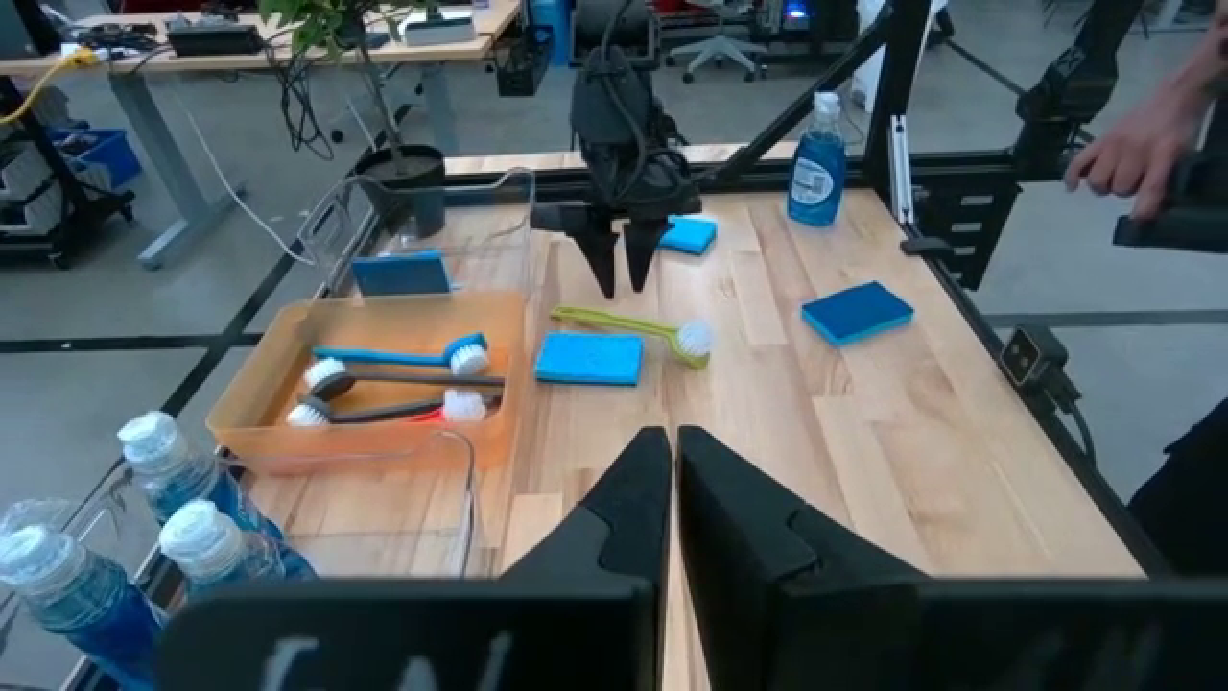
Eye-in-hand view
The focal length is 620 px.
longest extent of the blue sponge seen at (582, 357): 102 millimeters
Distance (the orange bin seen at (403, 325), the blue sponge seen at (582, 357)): 204 millimeters
